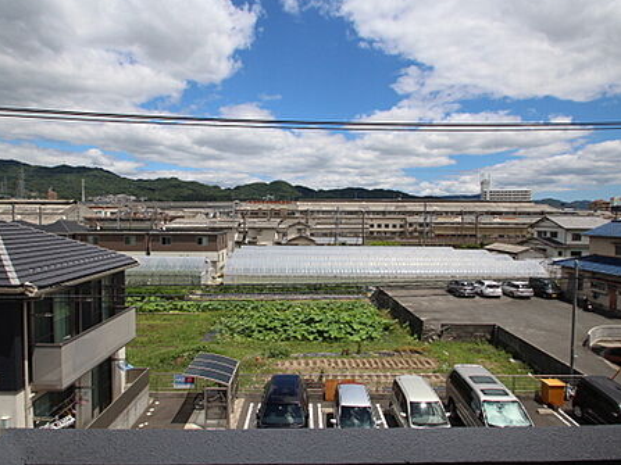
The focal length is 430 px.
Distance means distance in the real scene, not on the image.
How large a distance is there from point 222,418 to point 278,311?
1376 cm

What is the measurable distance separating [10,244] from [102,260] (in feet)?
6.96

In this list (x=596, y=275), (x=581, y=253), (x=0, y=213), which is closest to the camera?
(x=596, y=275)

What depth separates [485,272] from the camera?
31461 mm

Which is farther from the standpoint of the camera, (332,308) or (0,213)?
(0,213)

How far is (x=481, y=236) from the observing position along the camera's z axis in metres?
61.7

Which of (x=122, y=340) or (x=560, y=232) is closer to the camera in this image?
(x=122, y=340)

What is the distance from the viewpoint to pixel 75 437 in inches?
79.0

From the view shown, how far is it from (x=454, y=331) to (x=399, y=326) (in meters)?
3.03

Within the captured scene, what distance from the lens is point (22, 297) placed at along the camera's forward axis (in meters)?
6.46

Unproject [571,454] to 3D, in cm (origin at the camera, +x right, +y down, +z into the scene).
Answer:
(126, 107, 209)

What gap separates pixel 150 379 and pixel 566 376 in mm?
12026

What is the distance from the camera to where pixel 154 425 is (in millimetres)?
10071

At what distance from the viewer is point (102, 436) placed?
79.7 inches

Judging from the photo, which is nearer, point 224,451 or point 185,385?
point 224,451

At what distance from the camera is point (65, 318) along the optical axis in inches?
322

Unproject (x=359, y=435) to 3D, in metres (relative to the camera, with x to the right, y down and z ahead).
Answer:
(0.24, 1.03, 2.17)

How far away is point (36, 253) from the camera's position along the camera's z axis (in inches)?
310

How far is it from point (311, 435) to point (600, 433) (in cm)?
147

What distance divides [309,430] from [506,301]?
25.8 meters

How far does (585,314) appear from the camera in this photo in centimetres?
2209

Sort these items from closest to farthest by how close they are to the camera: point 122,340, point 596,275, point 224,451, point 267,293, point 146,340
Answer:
point 224,451 < point 122,340 < point 146,340 < point 596,275 < point 267,293

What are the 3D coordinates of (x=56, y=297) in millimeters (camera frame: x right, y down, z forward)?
(-4635, 1195, 7714)
